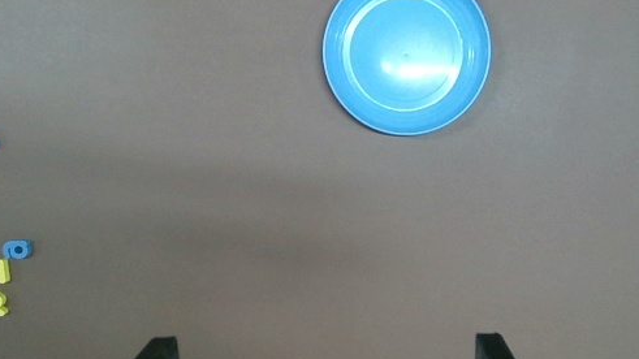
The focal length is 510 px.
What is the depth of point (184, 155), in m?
0.63
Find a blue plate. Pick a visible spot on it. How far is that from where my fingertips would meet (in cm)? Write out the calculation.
Where the fingertips would meet: pixel (329, 341), depth: about 16.4 cm
Blue plate: pixel (406, 33), depth: about 60.8 cm
Ahead = object depth - fingertip depth = 60.8 - 16.4 = 44.4 cm
Right of the fingertips: about 6.5 cm
Down from the fingertips: about -21.1 cm
Total distance = sqrt(ahead^2 + right^2 + down^2) = sqrt(44.4^2 + 6.5^2 + (-21.1)^2) = 49.6 cm
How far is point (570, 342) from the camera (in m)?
0.63
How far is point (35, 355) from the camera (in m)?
0.66
